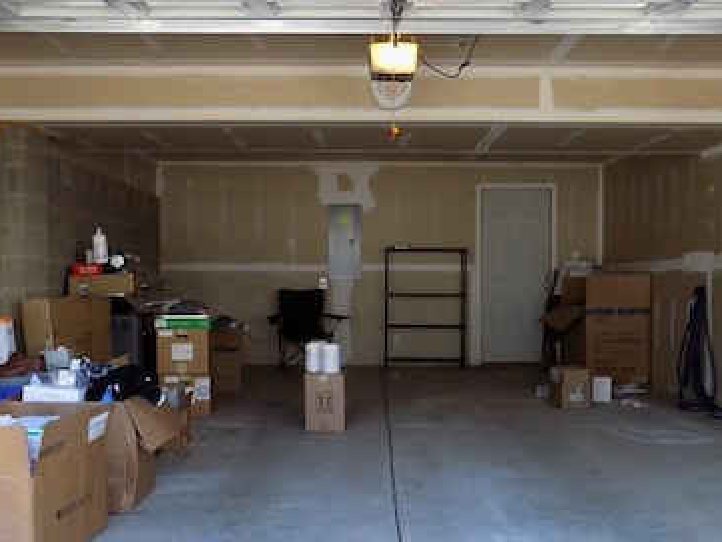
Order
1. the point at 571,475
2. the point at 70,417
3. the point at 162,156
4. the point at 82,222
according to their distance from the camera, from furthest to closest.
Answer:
the point at 162,156 > the point at 82,222 > the point at 571,475 > the point at 70,417

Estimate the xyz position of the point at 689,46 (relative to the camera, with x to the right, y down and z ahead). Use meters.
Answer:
(1.96, -1.34, 4.77)

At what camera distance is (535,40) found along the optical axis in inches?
184

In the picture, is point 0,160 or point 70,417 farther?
point 0,160

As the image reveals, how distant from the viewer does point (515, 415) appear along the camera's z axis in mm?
6118

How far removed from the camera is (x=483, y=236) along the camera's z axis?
926 centimetres

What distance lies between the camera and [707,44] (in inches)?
186

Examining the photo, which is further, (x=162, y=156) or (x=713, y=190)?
(x=162, y=156)

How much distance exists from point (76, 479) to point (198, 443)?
6.67ft

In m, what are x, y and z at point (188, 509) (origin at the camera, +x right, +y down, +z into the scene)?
(-0.81, 1.12, 3.61)

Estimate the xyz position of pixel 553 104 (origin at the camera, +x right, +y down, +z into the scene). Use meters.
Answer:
(1.29, -1.11, 5.31)

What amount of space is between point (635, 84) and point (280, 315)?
4.82 meters

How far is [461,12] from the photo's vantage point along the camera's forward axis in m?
3.93

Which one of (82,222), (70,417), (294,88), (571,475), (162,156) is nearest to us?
(70,417)

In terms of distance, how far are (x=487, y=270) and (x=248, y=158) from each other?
10.1 ft

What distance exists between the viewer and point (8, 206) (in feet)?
17.6

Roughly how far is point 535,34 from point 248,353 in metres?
5.80

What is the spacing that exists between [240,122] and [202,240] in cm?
402

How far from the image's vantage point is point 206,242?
30.3 ft

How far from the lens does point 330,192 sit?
30.2 ft

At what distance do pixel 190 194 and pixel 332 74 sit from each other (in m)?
4.35

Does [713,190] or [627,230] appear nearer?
[713,190]

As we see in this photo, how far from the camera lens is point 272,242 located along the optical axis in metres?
9.22
